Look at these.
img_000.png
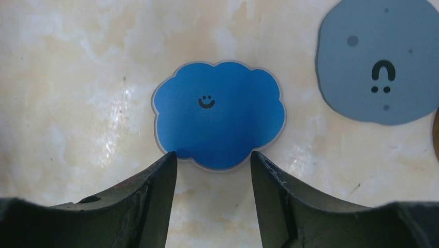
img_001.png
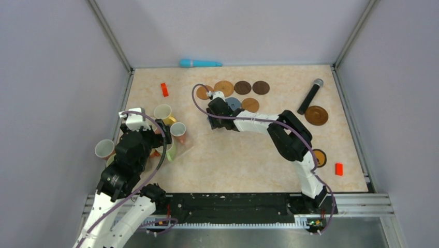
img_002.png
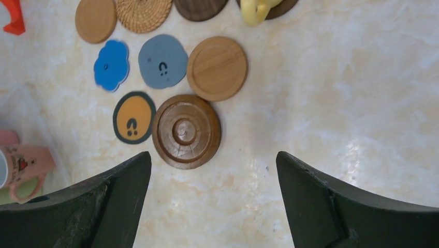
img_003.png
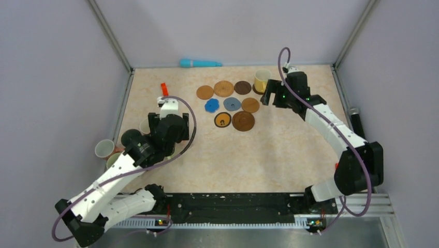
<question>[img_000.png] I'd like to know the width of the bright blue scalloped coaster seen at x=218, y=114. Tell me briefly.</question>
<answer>I'd say 3.4 inches.</answer>
